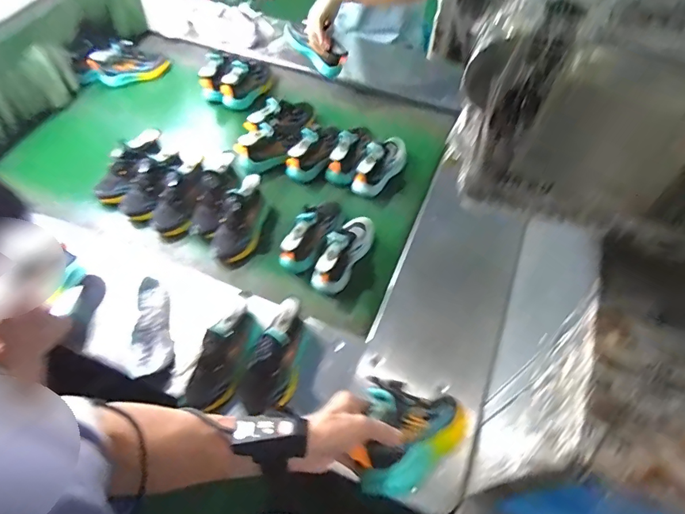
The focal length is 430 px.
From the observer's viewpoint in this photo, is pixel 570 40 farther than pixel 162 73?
No

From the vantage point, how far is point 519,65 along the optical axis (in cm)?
36.8

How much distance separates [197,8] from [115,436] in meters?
1.468

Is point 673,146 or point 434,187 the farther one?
point 434,187

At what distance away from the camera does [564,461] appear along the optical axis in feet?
1.283

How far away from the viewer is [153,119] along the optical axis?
1430 mm

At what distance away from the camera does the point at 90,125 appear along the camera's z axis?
52.65 inches

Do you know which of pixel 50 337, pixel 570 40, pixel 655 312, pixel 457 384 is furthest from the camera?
pixel 457 384

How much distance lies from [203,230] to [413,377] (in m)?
0.582

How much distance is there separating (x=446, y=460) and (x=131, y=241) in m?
0.817

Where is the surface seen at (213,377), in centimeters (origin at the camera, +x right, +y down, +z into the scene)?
(-23.6, 22.0, 78.8)

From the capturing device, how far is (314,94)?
1304 millimetres

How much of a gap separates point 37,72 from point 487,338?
1302 millimetres

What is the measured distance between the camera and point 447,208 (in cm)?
97.4

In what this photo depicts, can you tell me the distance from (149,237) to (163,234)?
0.031 m

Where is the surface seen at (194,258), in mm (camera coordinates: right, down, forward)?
(-344, 3, 999)

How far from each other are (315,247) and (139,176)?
461mm

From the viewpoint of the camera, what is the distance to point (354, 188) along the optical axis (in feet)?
3.585

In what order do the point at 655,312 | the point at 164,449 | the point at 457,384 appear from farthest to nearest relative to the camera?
the point at 457,384 → the point at 655,312 → the point at 164,449

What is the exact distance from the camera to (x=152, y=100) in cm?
139.3

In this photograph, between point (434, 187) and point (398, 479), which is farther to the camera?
point (434, 187)

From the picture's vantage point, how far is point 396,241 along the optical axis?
1.016 m

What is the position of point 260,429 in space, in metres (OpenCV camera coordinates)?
(-0.076, 0.158, 0.396)
